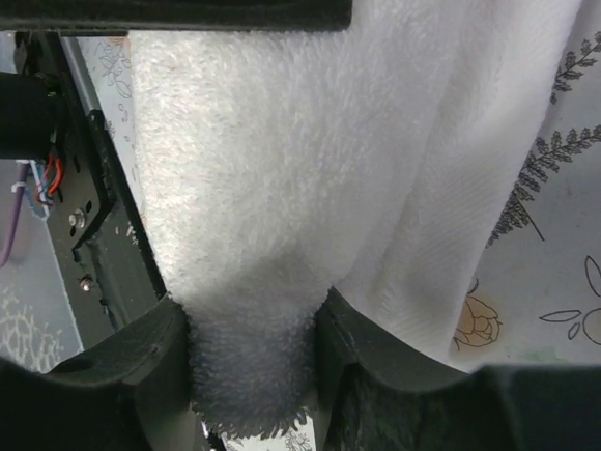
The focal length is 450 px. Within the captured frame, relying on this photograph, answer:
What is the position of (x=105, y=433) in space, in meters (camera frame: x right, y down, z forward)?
(-0.024, 0.025, 0.052)

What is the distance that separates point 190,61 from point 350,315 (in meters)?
0.065

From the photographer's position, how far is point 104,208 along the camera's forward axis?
11.46 inches

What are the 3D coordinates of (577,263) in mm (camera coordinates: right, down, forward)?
(76, 11, 130)

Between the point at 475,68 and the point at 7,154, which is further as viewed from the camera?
the point at 7,154

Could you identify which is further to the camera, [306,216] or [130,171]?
[130,171]

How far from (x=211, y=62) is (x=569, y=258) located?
0.109 meters

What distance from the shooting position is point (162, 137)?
0.097m

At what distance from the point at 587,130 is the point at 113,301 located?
0.919 feet

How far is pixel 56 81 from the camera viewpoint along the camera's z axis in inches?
12.25

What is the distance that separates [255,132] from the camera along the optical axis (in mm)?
94

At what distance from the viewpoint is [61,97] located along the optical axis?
0.309 m

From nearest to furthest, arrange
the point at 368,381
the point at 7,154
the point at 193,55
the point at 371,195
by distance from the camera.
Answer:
the point at 368,381, the point at 193,55, the point at 371,195, the point at 7,154

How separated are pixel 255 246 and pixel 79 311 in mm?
290

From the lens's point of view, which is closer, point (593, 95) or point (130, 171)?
point (593, 95)

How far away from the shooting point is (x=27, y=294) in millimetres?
418

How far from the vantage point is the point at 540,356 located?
5.43 inches

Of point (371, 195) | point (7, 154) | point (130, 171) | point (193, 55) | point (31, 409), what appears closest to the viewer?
point (31, 409)

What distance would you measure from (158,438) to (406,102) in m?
0.087

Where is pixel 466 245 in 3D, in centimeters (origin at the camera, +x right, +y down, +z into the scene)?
(4.9, 0.6, 13.8)

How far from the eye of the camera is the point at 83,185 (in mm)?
302

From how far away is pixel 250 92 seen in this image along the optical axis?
92mm

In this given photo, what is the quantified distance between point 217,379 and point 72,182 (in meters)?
0.263
